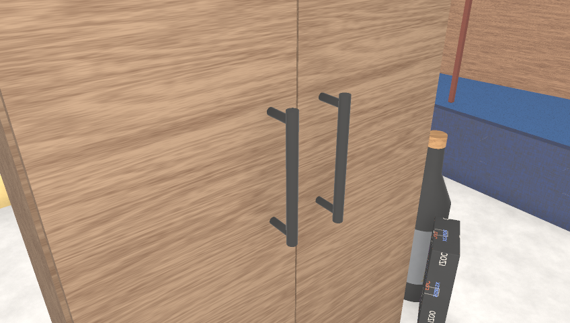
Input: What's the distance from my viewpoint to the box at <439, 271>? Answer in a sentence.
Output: Measured from the camera, the box at <439, 271> is 62.7 cm away.
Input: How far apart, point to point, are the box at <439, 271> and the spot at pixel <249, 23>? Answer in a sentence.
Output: As the crow flies, the box at <439, 271> to the spot at pixel <249, 23> is 45.8 cm.
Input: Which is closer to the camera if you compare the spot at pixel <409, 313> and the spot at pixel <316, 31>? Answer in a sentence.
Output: Of the spot at pixel <409, 313> and the spot at pixel <316, 31>, the shallower in depth is the spot at pixel <316, 31>.
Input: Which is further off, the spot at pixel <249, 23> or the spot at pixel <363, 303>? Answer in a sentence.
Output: From the camera's viewpoint, the farther of the spot at pixel <249, 23> and the spot at pixel <363, 303> is the spot at pixel <363, 303>.
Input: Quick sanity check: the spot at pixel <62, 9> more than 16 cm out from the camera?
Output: Yep
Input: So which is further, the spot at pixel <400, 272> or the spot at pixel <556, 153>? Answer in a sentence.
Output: Of the spot at pixel <400, 272> and the spot at pixel <556, 153>, the more distant from the viewpoint is the spot at pixel <556, 153>.
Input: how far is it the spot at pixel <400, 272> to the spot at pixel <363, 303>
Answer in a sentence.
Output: The straight-line distance between the spot at pixel <400, 272> and the spot at pixel <363, 303> is 7.9 cm.
